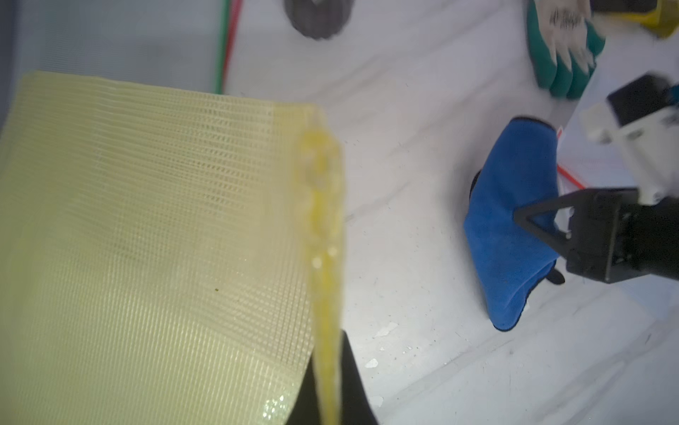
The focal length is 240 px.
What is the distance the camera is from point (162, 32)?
0.355m

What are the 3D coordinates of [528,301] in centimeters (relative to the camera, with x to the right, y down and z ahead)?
(30.2, 13.5, 37.1)

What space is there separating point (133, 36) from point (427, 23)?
458 millimetres

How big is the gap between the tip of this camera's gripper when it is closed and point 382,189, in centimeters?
28.6

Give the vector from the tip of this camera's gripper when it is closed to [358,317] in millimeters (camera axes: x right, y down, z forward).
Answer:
(33, 94, 244)

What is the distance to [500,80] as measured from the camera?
399mm

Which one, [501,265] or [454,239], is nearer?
[501,265]

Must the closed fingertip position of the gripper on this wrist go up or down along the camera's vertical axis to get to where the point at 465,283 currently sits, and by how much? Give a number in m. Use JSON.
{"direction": "down", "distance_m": 0.054}

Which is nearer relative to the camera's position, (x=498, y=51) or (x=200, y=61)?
(x=200, y=61)

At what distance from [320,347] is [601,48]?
639 millimetres

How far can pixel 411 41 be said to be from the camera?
392 mm

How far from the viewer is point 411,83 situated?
384 millimetres

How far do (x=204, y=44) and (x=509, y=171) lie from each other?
1.493 ft

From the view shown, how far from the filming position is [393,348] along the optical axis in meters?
0.340

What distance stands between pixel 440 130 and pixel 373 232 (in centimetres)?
18.9

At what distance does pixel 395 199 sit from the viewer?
14.20 inches

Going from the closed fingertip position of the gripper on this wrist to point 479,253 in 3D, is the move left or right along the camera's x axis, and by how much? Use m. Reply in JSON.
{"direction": "right", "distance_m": 0.193}

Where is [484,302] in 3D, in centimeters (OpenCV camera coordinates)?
(22.5, 13.2, 35.9)

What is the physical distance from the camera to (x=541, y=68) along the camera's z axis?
398mm

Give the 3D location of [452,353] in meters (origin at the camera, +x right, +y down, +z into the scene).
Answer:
(0.171, 0.197, 0.347)

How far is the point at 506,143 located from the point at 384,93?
18.4 centimetres

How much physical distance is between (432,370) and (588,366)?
0.258 metres

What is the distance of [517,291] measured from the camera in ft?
0.970

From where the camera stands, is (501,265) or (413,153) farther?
(413,153)

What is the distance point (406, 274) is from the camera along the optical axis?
35.1cm
